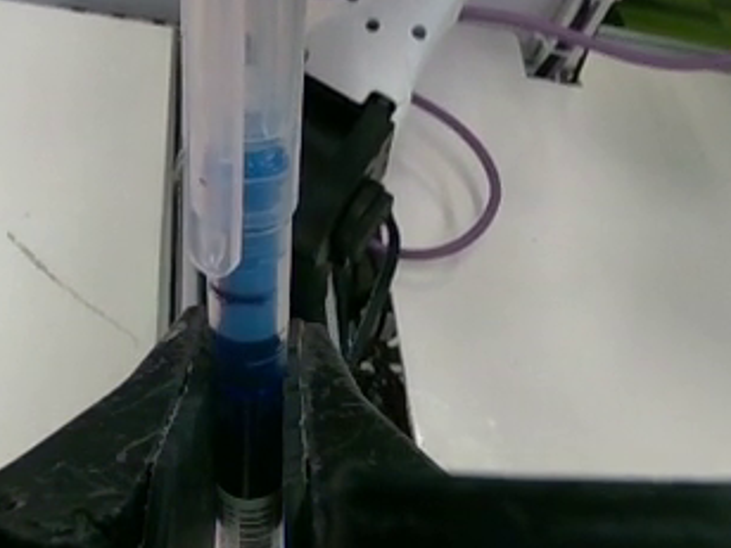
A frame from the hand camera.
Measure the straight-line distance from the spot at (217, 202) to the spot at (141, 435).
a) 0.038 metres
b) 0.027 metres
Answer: b
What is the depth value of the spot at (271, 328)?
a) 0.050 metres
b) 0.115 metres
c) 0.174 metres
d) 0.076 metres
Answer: b
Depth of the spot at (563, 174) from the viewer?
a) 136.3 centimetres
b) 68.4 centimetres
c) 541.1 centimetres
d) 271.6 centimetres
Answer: b
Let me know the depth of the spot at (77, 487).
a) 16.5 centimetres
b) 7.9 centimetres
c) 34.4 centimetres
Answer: b
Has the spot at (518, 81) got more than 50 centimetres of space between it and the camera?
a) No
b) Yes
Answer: b
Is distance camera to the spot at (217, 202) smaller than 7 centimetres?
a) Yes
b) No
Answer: b
